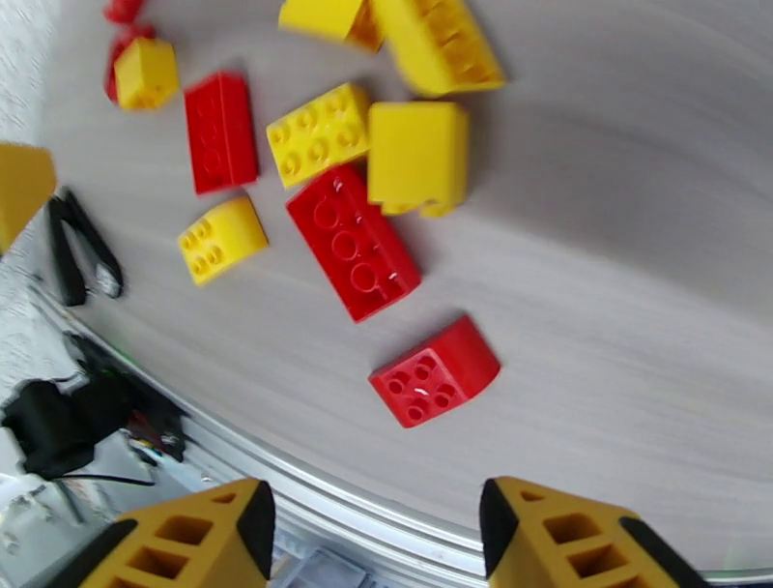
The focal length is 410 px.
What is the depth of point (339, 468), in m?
0.250
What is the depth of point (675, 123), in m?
0.121
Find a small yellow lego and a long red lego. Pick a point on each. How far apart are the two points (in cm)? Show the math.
Small yellow lego: pixel (226, 235), depth: about 20.7 cm
Long red lego: pixel (371, 270), depth: about 17.4 cm
Offset in the image plane: about 8.3 cm
Depth offset = 20.7 - 17.4 = 3.3 cm
Distance = sqrt(offset in the image plane^2 + depth offset^2) = sqrt(8.3^2 + 3.3^2) = 8.9 cm
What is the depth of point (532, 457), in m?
0.193
